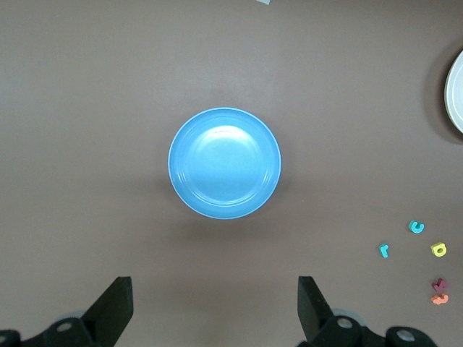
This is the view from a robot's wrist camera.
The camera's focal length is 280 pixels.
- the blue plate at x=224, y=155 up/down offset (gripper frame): 71 mm up.
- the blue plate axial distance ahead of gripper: 350 mm.
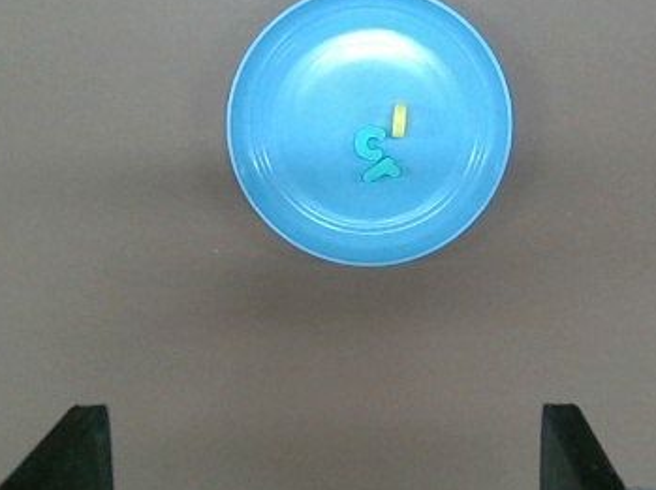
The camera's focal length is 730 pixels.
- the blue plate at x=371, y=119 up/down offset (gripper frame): 49 mm up.
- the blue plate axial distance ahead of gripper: 363 mm.
